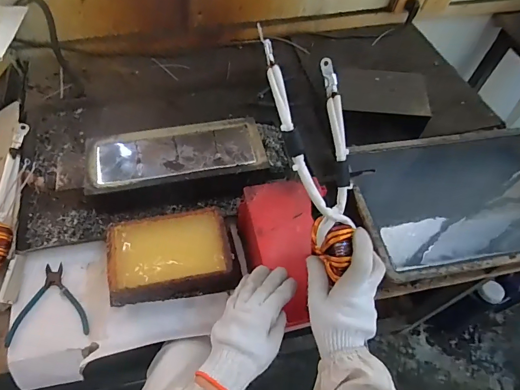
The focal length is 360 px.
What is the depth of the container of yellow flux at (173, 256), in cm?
63.3
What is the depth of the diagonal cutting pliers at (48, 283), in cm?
61.4
